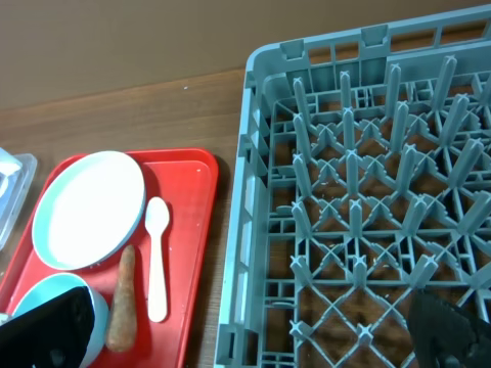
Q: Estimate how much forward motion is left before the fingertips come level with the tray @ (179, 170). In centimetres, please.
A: 37.3
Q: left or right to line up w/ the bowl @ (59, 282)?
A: left
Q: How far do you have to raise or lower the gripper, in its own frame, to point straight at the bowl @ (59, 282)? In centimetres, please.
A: 20.4 down
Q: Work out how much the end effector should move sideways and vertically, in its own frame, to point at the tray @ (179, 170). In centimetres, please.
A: 10.5 to the left, then 11.2 down
